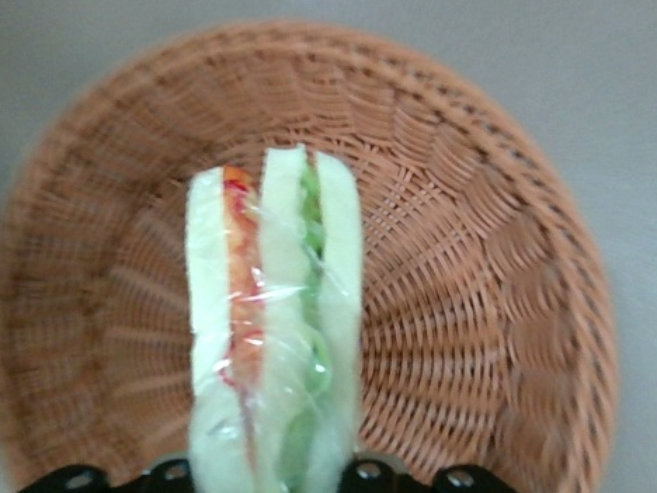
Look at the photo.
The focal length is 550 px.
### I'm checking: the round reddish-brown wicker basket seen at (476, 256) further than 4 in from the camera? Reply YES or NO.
YES

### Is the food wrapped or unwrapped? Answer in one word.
Wrapped

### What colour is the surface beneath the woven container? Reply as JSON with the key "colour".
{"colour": "grey"}

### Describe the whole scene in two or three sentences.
A sandwich with pale bread, a reddish filling and a green filling sits in clear plastic wrap over a round brown wicker basket. The basket rests on a plain grey surface. Black gripper parts with metal screws are visible at the bottom edge of the photo.

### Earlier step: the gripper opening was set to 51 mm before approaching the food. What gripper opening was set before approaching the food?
51 mm

